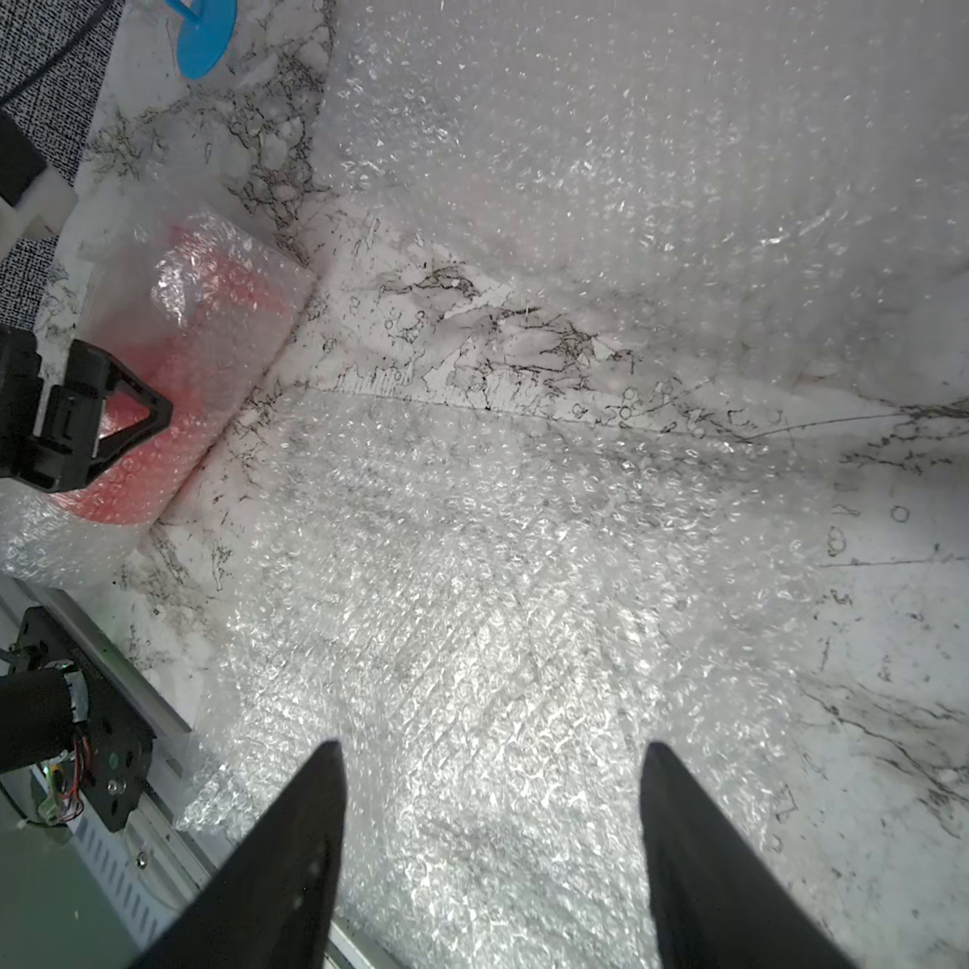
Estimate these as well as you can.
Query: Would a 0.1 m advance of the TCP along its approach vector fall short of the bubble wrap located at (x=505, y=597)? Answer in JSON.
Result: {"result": true}
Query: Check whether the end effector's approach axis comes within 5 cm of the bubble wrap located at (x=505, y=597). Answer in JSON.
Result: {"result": false}
